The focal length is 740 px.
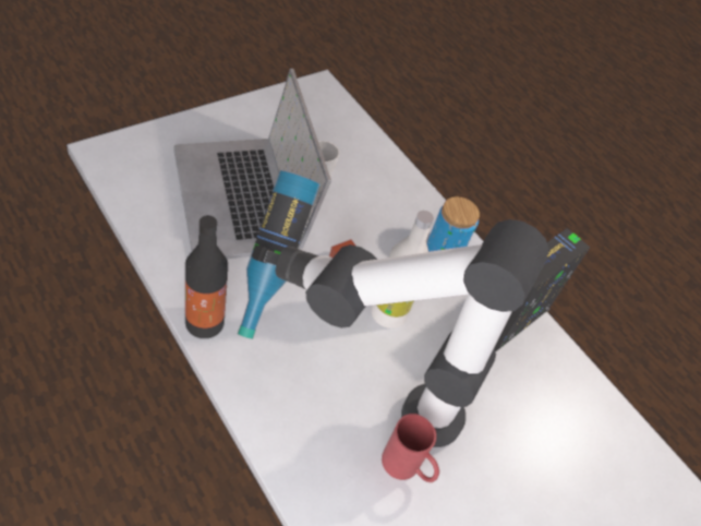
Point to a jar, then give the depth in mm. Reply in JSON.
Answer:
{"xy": [454, 225], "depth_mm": 1535}

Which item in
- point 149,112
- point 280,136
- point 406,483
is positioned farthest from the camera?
point 149,112

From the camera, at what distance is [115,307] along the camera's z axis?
2262 mm

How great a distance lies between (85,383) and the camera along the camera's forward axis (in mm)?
2095

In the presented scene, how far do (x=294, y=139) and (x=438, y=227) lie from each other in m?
0.363

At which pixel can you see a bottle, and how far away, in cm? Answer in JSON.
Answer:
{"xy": [205, 283], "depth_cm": 127.2}

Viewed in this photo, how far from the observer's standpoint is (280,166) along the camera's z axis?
1.680 meters

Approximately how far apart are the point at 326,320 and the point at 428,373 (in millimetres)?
200

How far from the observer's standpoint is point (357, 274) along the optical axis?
3.634ft

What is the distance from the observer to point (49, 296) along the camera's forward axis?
88.40 inches

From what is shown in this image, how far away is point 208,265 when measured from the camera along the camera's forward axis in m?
1.255

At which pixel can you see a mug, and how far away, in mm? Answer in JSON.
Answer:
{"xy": [415, 440], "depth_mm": 1323}

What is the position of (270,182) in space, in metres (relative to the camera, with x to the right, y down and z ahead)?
(-0.181, -0.182, 1.674)

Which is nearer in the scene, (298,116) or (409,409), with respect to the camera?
(409,409)

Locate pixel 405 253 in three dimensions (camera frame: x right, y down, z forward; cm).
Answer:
(9.9, -1.7, 134.6)

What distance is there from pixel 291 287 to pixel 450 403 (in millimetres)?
442

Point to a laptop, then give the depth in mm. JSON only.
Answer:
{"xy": [250, 175], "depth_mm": 1678}

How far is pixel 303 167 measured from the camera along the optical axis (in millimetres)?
1544

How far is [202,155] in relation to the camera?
1.692 m

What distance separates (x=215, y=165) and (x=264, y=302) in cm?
49.4

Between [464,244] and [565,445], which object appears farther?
[464,244]
